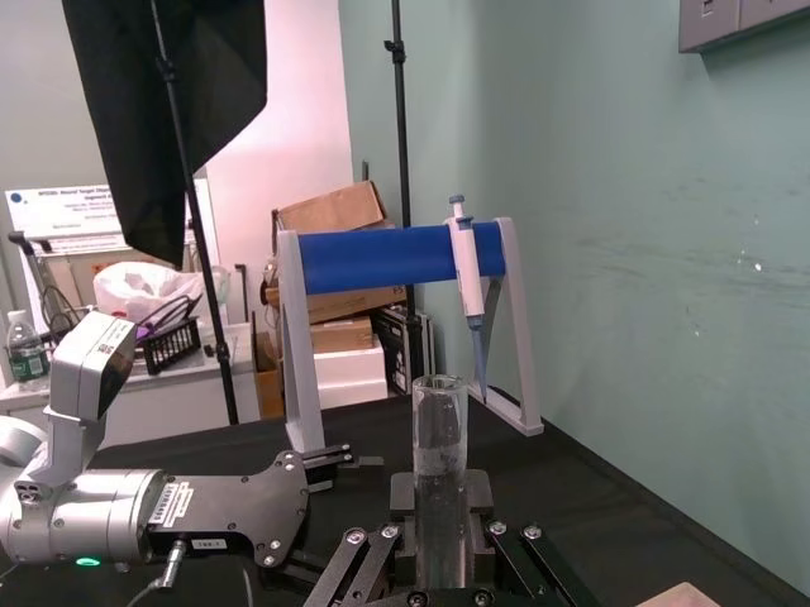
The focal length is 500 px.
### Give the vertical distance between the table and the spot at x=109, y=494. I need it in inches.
5.8 inches

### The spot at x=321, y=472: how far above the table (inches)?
4.8 inches

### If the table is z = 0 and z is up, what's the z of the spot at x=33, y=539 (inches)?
5.2 inches

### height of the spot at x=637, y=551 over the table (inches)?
0.0 inches

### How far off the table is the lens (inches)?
12.6 inches

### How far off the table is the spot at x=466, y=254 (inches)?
9.2 inches

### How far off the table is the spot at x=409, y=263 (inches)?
9.0 inches

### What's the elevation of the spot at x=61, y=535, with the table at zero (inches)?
5.2 inches

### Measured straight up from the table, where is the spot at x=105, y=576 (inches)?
0.0 inches

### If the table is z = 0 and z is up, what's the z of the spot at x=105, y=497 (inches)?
5.7 inches

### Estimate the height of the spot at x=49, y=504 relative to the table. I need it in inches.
5.8 inches

